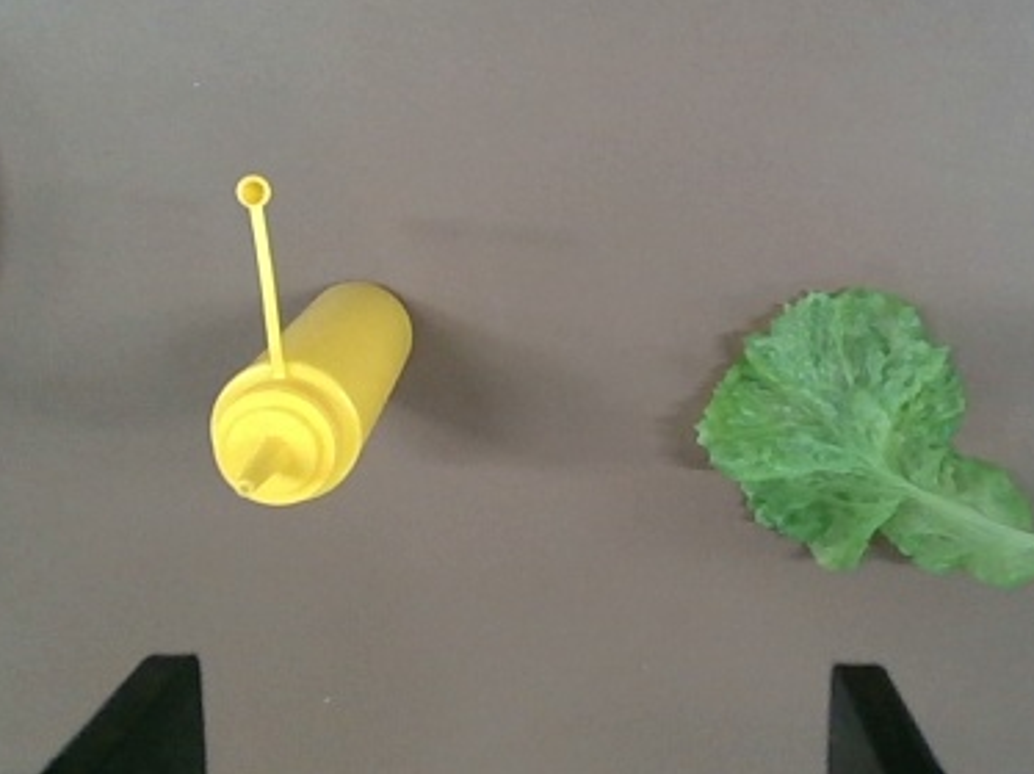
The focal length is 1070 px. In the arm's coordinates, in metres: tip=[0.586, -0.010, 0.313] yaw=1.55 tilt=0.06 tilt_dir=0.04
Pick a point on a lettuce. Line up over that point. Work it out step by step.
Lettuce: pixel (830, 418)
Going straight down, the gripper lands at: (561, 311)
Error right in the image ≈ 0.115 m
Error up in the image ≈ -0.046 m
Image right, in the arm's axes = (cos(yaw), sin(yaw)) = (cos(1.55), sin(1.55)) = (0.021, 1.000)
Image up, in the arm's axes = (-sin(yaw), cos(yaw)) = (-1.000, 0.021)
Move = error right × image right + error up × image up = 0.115 × (0.021, 1.000) + (-0.046) × (-1.000, 0.021) = (0.048, 0.114) m
New position = tip + move = (0.586, -0.010) + (0.048, 0.114) = (0.634, 0.104) m
Distance to move = √(0.048² + 0.114²) = 0.124 m
Lined up before the move (within 0.02 m)? 0.124 ≥ 0.02, so no
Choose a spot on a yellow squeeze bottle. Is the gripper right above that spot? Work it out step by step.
Yellow squeeze bottle: pixel (291, 424)
Going straight down, the gripper lands at: (561, 311)
Error right in the image ≈ -0.080 m
Error up in the image ≈ -0.006 m
Image right, in the arm's axes = (cos(yaw), sin(yaw)) = (cos(1.55), sin(1.55)) = (0.021, 1.000)
Image up, in the arm's axes = (-sin(yaw), cos(yaw)) = (-1.000, 0.021)
Move = error right × image right + error up × image up = -0.080 × (0.021, 1.000) + (-0.006) × (-1.000, 0.021) = (0.004, -0.080) m
New position = tip + move = (0.586, -0.010) + (0.004, -0.080) = (0.590, -0.090) m
Distance to move = √(0.004² + (-0.080)²) = 0.080 m
Lined up (within 0.02 m)? 0.080 ≥ 0.02, so no
